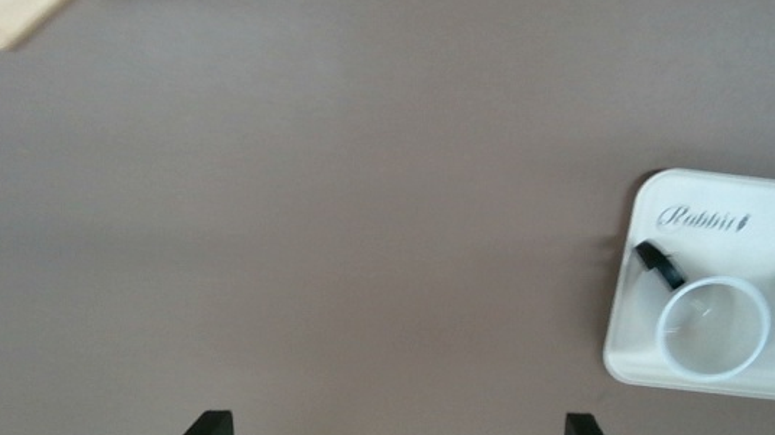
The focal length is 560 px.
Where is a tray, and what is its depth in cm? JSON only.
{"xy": [752, 229], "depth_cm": 54.2}
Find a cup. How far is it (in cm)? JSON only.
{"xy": [713, 320], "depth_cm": 55.6}
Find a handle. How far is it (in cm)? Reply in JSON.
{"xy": [652, 257], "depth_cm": 50.8}
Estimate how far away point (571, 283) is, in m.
0.561
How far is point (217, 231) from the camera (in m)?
0.550
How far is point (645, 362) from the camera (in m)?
0.575
